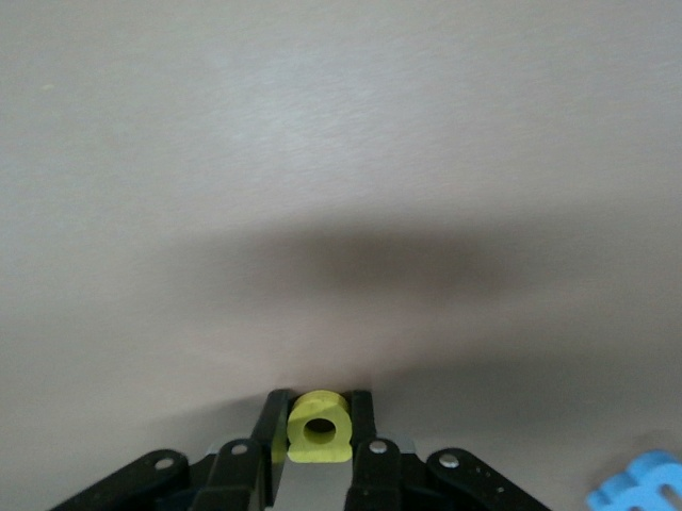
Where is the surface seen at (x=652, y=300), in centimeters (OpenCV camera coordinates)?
(10.9, 1.4, 14.5)

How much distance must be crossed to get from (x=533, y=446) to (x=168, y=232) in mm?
158

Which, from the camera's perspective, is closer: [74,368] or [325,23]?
[325,23]

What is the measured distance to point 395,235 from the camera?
0.473ft

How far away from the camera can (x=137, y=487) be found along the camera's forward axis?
0.099 metres

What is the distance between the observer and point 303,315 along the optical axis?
15.1 cm

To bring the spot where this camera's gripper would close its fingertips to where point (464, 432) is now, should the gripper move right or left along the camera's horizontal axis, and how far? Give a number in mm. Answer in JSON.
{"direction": "right", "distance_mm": 56}

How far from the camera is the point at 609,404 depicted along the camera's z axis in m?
0.153

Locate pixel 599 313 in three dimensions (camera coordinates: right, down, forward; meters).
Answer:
(0.091, 0.019, 0.146)

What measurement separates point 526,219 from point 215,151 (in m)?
0.110

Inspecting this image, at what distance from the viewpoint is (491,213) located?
0.141m

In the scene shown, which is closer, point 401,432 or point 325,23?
point 325,23

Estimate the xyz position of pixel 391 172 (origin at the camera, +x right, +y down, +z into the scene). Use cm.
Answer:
(1.6, -3.0, 14.1)

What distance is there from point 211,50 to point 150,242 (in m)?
0.069

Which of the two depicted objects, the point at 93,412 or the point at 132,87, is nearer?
the point at 132,87

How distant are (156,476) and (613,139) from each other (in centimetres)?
16.9

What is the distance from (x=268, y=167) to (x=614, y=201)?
119 mm

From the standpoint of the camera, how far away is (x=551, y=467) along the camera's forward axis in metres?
0.158

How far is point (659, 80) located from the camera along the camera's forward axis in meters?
0.132

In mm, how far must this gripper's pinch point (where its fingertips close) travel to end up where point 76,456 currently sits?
100

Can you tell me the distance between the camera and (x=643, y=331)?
147 mm

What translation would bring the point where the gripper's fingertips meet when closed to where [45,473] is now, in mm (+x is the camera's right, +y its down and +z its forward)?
(-112, 25, 3)

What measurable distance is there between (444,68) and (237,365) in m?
0.128

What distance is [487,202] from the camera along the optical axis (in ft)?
0.462

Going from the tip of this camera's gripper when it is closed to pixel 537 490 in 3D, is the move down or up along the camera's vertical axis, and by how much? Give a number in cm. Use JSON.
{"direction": "down", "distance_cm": 2.8}
